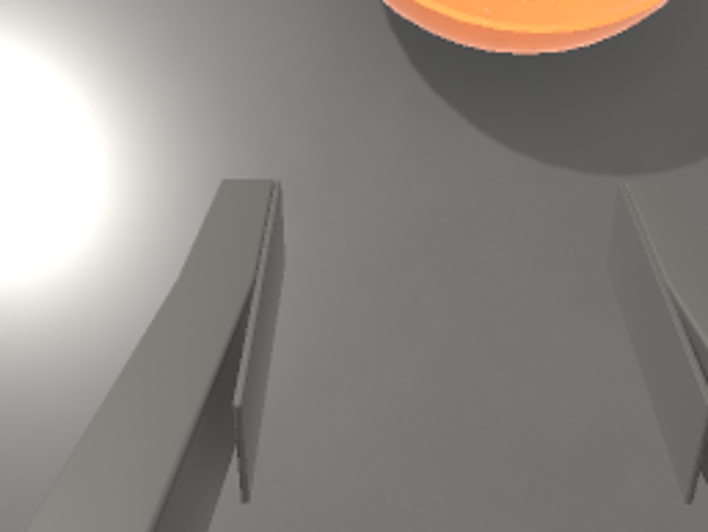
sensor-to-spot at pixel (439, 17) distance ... 330 millimeters.
